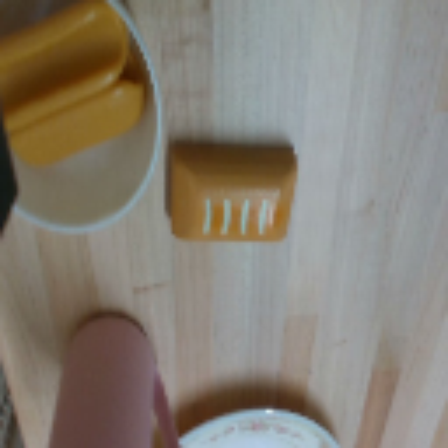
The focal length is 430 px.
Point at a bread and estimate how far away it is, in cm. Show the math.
Location: (232, 190)
Opposite edges: (169, 190), (292, 190)
Size in pixels = 292 − 169 = 123 px
Physical size ≈ 8.9 cm
Depth = focal length × physical size / size in pixels = 430 × 8.9 / 123 = 31.1 cm
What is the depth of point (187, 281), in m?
0.372
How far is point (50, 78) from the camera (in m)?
0.270
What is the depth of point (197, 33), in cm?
27.9
